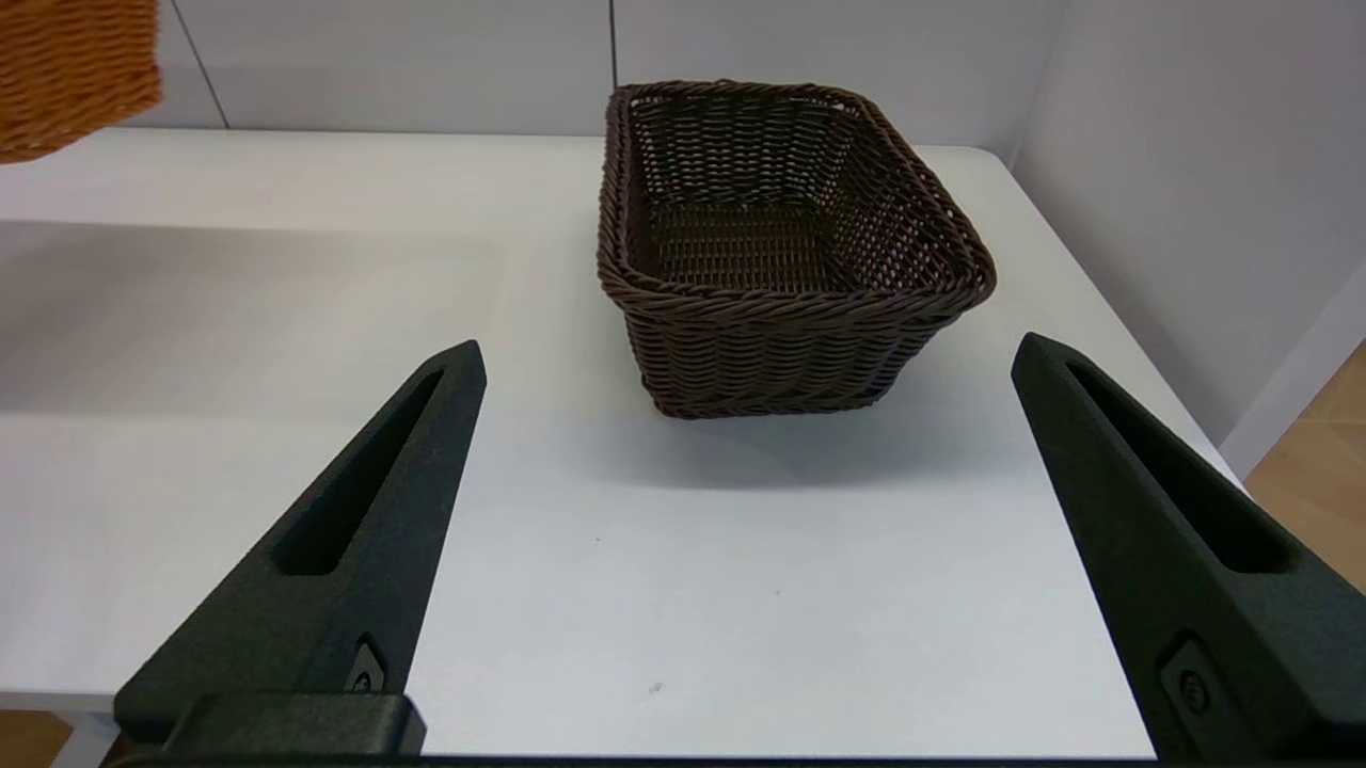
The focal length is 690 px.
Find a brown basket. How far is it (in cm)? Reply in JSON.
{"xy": [794, 259], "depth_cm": 52.2}
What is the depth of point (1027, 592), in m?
0.30
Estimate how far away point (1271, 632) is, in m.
0.07
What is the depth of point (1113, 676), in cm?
27.5
